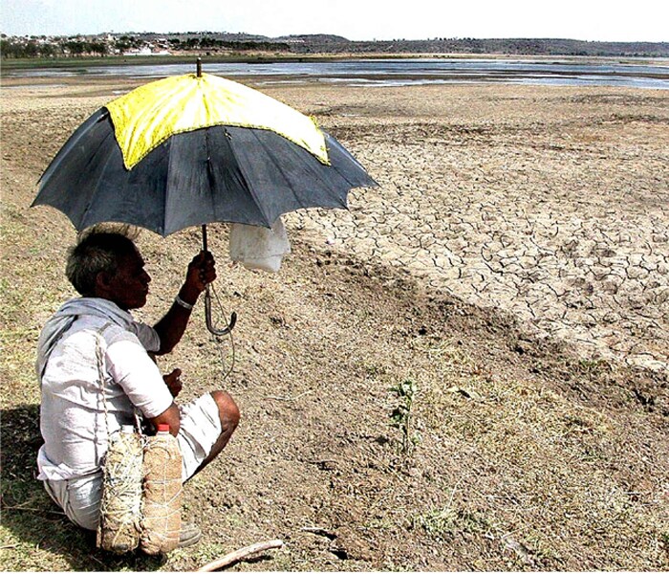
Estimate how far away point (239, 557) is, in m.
3.087
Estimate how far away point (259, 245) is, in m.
3.301
